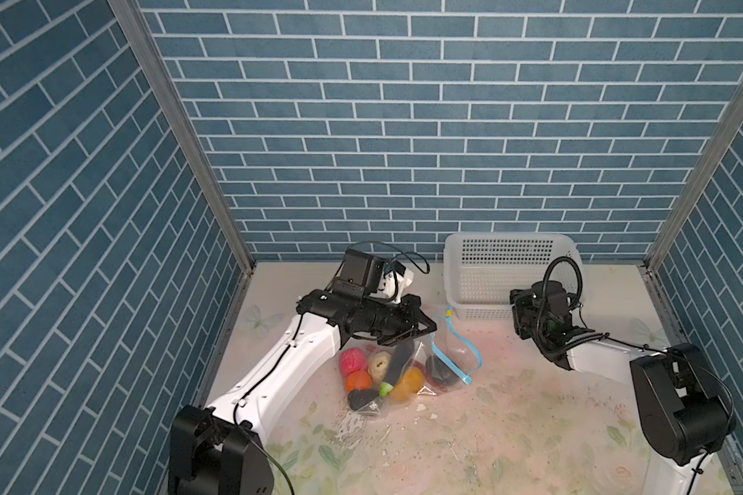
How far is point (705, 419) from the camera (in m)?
0.52
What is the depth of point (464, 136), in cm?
97.1
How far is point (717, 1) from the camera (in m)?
0.78
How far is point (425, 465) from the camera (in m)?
0.87
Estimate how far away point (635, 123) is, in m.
0.95
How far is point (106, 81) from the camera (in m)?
0.74
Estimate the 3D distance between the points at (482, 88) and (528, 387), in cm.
66.4
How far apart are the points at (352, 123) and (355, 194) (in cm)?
18.9
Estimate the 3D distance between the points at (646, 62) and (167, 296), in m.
1.10
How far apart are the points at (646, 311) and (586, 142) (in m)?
0.48
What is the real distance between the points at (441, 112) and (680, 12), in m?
0.48
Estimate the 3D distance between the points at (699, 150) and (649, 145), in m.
0.13
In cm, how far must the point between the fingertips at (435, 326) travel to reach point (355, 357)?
24.7
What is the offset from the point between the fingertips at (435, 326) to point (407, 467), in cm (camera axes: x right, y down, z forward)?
-5.5, 29.0, 5.7
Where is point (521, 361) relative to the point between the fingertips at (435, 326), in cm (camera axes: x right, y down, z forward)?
21.0, 9.7, 22.3
